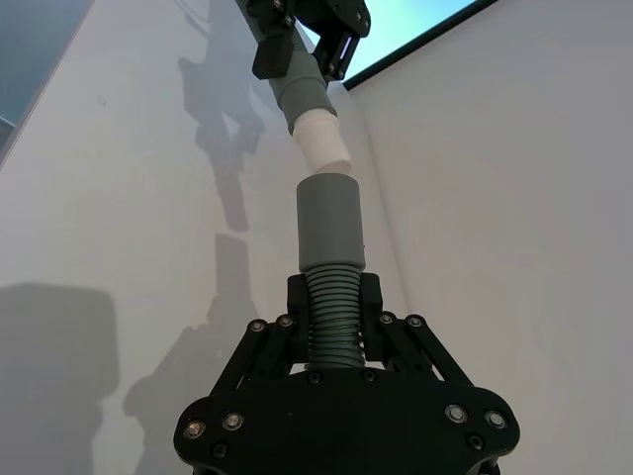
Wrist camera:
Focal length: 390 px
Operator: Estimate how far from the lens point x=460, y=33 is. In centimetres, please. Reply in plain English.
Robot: In camera coordinates, point x=460, y=33 has a depth of 71.1 cm.
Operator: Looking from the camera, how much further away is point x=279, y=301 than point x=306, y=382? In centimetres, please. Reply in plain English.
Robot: The depth of point x=279, y=301 exceeds that of point x=306, y=382 by 16.0 cm.
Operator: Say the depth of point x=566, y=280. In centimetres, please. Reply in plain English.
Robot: Relative to the camera, point x=566, y=280 sits at a depth of 46.5 cm.
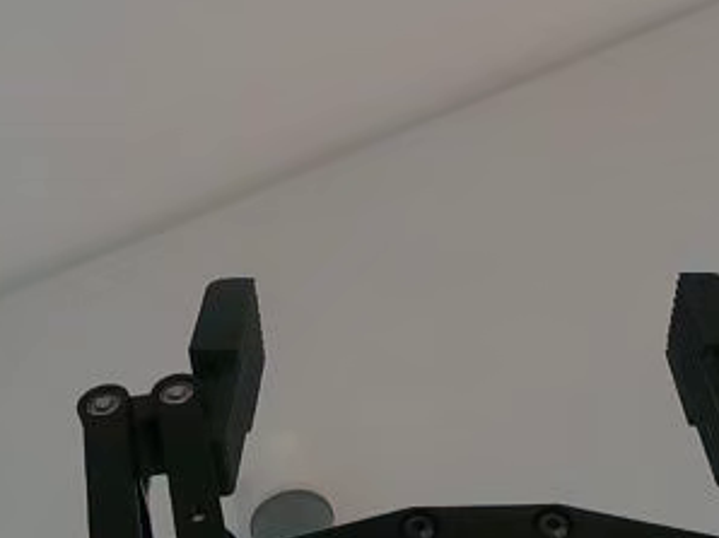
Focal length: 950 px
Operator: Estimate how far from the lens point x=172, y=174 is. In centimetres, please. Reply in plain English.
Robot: In camera coordinates, point x=172, y=174 has a depth of 48.9 cm.
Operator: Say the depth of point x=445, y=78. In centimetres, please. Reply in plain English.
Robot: Relative to the camera, point x=445, y=78 sits at a depth of 53.0 cm.
